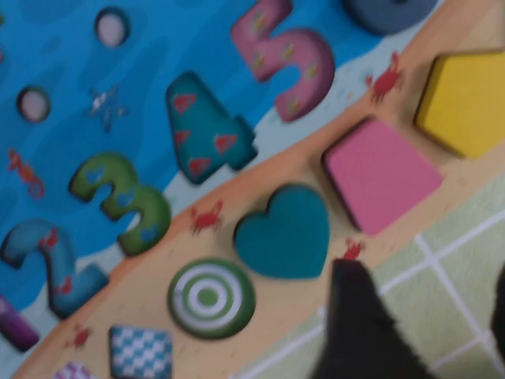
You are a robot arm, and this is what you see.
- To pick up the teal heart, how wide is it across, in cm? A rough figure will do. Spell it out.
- Four centimetres.
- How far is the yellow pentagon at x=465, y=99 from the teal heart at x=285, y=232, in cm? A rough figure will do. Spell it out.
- Eight centimetres.
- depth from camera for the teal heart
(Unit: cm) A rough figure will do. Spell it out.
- Eighteen centimetres.
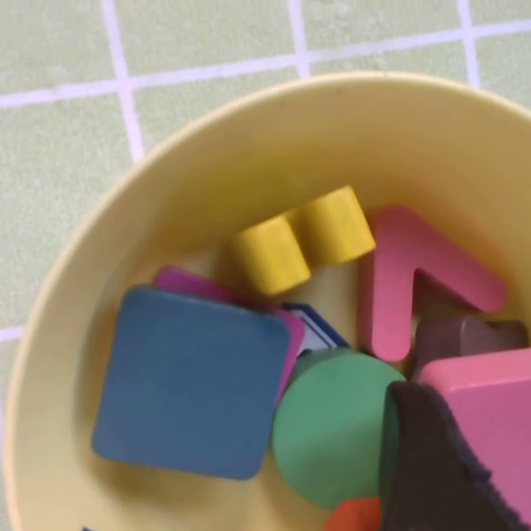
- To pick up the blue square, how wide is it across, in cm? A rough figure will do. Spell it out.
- Three centimetres.
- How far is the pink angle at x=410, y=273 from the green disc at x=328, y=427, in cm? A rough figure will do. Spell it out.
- Four centimetres.
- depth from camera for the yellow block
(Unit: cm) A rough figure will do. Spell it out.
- Thirteen centimetres.
